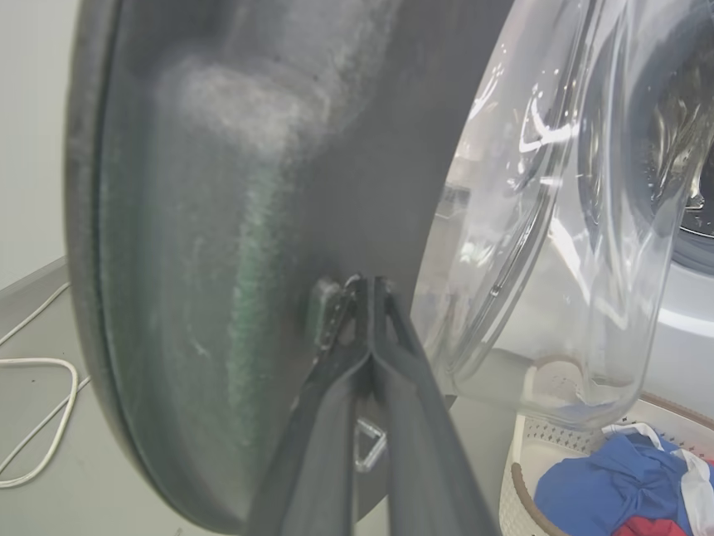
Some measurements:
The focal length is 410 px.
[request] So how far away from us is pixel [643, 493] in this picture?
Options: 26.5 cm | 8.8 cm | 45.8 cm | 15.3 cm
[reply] 45.8 cm
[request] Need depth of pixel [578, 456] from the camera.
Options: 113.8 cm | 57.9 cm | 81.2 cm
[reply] 57.9 cm
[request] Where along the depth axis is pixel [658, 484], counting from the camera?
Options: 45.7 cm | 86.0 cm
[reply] 45.7 cm
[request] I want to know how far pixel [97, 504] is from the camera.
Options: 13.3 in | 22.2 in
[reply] 22.2 in
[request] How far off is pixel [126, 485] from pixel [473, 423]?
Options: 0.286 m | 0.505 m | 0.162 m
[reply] 0.505 m
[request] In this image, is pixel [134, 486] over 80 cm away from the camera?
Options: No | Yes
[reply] No
